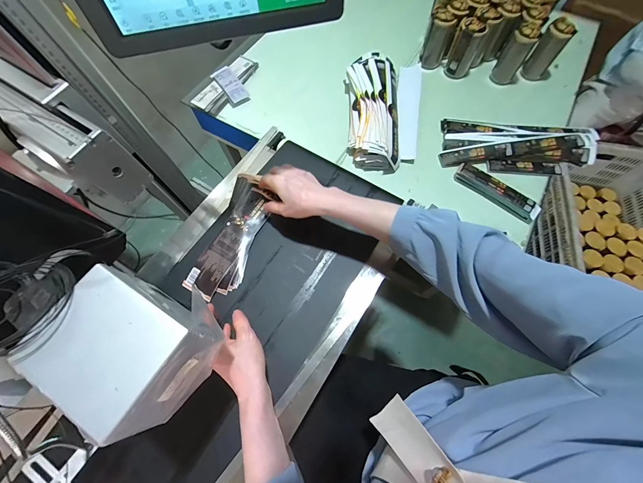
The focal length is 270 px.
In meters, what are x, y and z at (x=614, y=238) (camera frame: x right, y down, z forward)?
(1.043, -0.009, 0.973)

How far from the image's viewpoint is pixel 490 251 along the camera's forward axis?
35.7 centimetres

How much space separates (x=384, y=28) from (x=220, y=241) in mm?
993

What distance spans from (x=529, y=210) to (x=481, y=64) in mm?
537

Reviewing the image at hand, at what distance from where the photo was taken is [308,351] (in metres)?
0.463

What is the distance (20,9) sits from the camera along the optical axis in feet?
1.132

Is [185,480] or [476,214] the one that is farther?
[476,214]

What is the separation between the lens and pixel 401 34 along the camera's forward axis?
0.951 meters

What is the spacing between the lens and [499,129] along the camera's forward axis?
713 millimetres

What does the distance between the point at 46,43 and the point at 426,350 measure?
4.105 feet

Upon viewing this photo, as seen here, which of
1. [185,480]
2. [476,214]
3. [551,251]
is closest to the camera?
[185,480]

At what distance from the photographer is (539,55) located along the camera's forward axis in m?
0.768

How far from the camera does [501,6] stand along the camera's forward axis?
0.736 m

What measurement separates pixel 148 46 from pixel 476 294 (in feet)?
1.605

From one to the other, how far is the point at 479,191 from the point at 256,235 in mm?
543

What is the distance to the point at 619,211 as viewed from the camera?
110.4cm

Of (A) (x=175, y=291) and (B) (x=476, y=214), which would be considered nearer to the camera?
(A) (x=175, y=291)

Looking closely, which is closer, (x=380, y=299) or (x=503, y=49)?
(x=503, y=49)

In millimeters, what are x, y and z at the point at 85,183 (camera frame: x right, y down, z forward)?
(-362, -89, 420)

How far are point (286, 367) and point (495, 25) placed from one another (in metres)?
0.986

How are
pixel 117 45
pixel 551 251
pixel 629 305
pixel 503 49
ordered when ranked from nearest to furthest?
pixel 629 305 < pixel 117 45 < pixel 503 49 < pixel 551 251

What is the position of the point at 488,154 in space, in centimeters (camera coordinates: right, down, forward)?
(42.7, -22.1, 69.8)

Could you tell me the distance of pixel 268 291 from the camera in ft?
1.643
